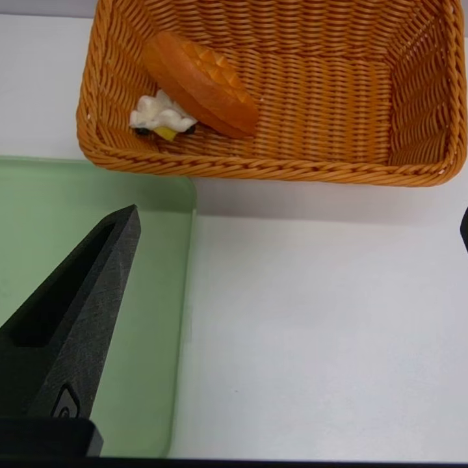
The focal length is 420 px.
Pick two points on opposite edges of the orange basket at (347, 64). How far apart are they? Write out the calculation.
Actual span ≈ 29.7 cm
Edge pixels: (80, 93), (465, 93)
Span in pixels = 465 − 80 = 385 px
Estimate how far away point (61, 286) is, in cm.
8.7
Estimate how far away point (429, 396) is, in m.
0.35
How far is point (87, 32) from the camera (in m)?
0.44
